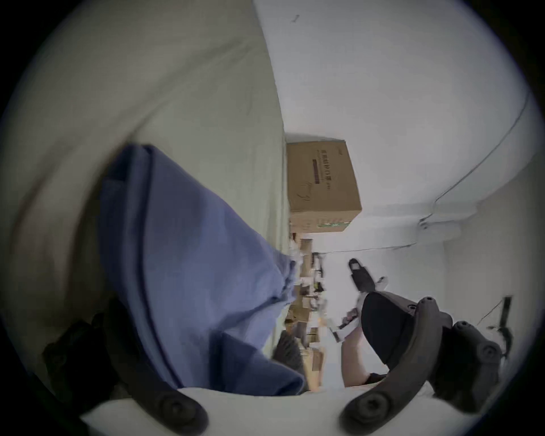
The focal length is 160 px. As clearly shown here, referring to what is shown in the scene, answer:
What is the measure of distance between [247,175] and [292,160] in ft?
3.418

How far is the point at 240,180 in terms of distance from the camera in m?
0.173

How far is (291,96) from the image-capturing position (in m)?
0.796

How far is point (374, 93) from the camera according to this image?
670 millimetres

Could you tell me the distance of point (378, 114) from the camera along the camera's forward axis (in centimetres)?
81.8

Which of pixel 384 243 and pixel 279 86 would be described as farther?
pixel 384 243

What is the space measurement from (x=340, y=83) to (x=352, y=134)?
0.464 m

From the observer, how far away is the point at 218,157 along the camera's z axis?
4.88 inches

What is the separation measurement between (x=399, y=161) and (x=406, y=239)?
2.463 m

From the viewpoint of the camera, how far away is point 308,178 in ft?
3.549

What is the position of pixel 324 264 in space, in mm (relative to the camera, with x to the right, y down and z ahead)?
(1018, 907, 3026)

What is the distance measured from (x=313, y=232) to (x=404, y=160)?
119.6 cm

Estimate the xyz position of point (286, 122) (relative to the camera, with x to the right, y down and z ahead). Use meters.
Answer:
(0.097, -0.677, 1.004)

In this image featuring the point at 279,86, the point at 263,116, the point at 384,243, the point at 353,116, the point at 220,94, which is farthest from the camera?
the point at 384,243

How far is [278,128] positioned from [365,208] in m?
2.130

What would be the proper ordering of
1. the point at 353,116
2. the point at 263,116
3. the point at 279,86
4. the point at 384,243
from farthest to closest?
the point at 384,243
the point at 353,116
the point at 279,86
the point at 263,116

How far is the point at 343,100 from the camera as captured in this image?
0.781 meters

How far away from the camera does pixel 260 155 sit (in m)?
0.269

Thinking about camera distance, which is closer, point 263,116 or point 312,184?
point 263,116

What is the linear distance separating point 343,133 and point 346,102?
291mm

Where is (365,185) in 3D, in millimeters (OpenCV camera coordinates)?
(1074, -388, 1645)

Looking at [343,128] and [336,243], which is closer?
[343,128]

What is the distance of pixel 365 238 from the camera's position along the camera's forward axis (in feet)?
9.535
